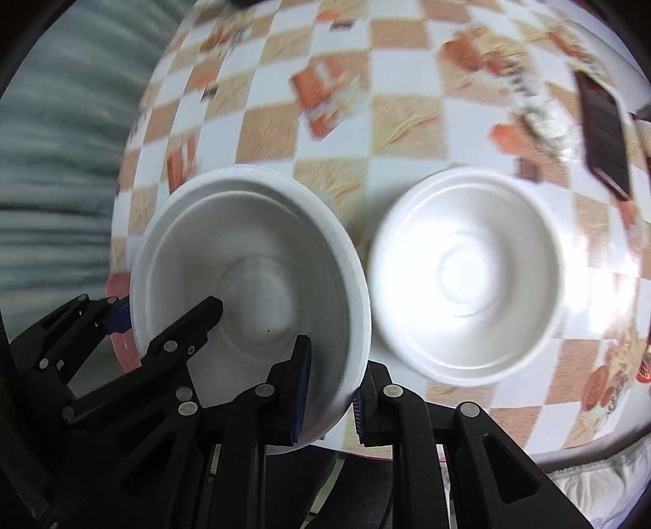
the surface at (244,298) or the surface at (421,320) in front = The surface at (244,298).
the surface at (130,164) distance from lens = 25.0 centimeters.
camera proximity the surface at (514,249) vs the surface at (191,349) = The surface at (191,349).
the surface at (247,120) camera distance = 19.7 centimeters.
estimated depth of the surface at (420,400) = 6.8 centimeters.
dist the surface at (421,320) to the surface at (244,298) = 10.9 centimeters.
